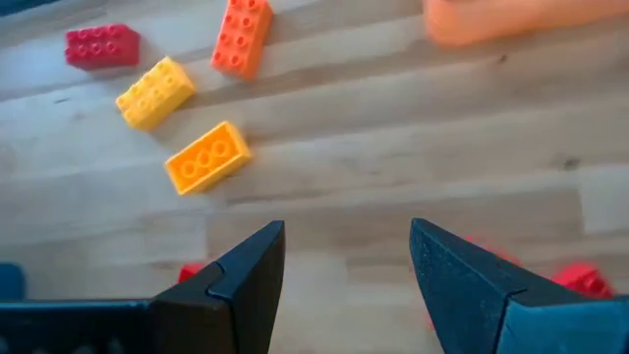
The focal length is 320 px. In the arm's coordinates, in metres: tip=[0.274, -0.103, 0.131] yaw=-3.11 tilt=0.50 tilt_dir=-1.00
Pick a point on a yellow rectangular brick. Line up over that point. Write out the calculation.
Yellow rectangular brick: at (162, 89)
Spot straight below the gripper: (385, 212)
Offset right in the picture ~ -0.187 m
Offset up in the picture ~ 0.104 m
Picture right, in the arm's axes = (cos(yaw), sin(yaw)) = (cos(-3.11), sin(-3.11)) = (-1.000, -0.032)
Picture up, in the arm's axes = (-sin(yaw), cos(yaw)) = (0.032, -1.000)
Move = offset right * picture right + offset up * picture up = -0.187 * (-1.000, -0.032) + 0.104 * (0.032, -1.000) = (0.190, -0.098) m
Goal = tip + move = (0.274, -0.103) + (0.190, -0.098) = (0.464, -0.201) m
Length of the move = sqrt(0.190**2 + (-0.098)**2) = 0.214 m
Lined up to begin with (within 0.02 m)? 0.214 >= 0.02, so no
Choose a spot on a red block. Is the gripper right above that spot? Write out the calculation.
Red block: at (103, 45)
Spot straight below the gripper: (385, 212)
Offset right in the picture ~ -0.252 m
Offset up in the picture ~ 0.151 m
Picture right, in the arm's axes = (cos(yaw), sin(yaw)) = (cos(-3.11), sin(-3.11)) = (-1.000, -0.032)
Picture up, in the arm's axes = (-sin(yaw), cos(yaw)) = (0.032, -1.000)
Move = offset right * picture right + offset up * picture up = -0.252 * (-1.000, -0.032) + 0.151 * (0.032, -1.000) = (0.257, -0.143) m
Goal = tip + move = (0.274, -0.103) + (0.257, -0.143) = (0.531, -0.246) m
Length of the move = sqrt(0.257**2 + (-0.143)**2) = 0.294 m
Lined up (within 0.02 m)? 0.294 >= 0.02, so no
